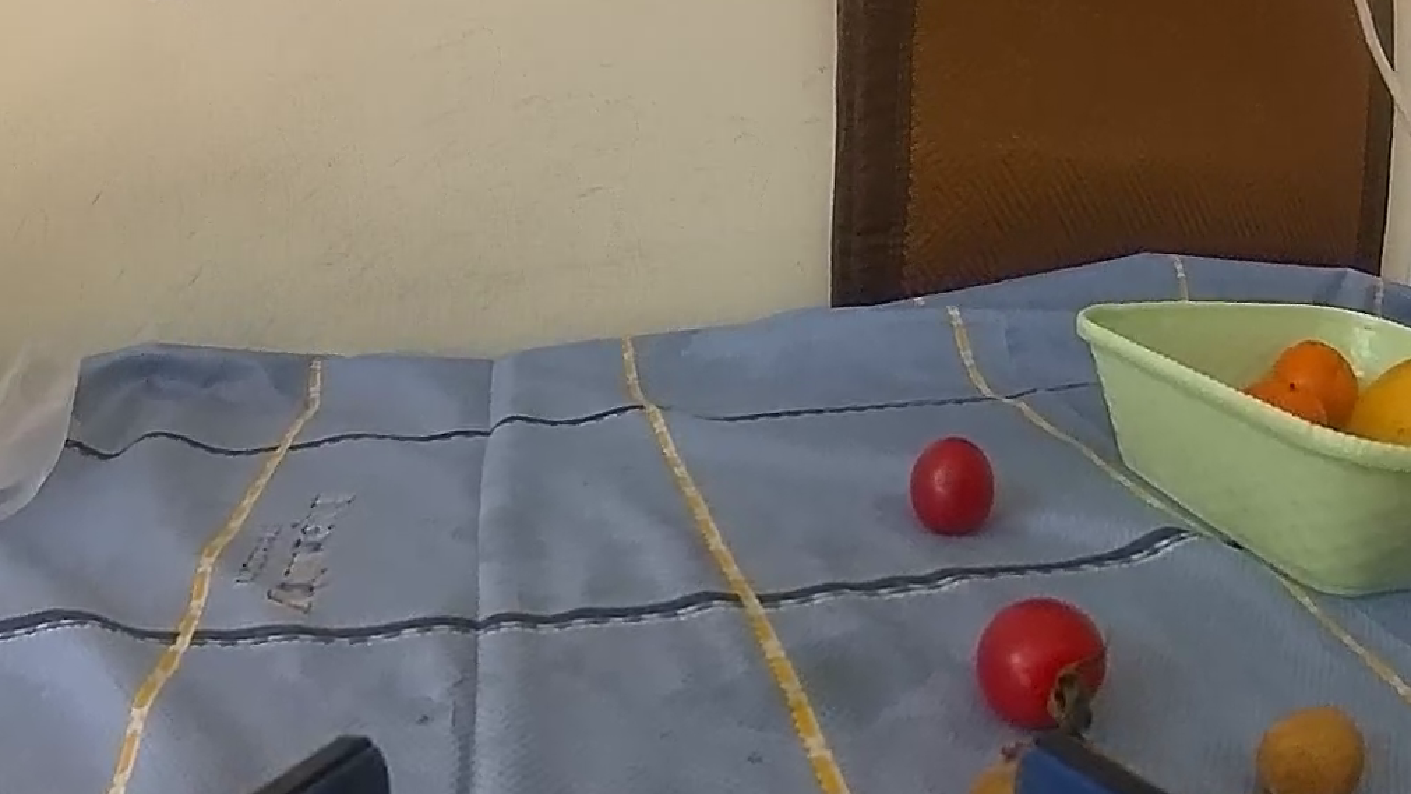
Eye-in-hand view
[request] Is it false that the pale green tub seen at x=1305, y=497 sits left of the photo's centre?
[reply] yes
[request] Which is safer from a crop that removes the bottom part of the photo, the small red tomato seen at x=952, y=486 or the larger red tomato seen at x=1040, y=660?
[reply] the small red tomato
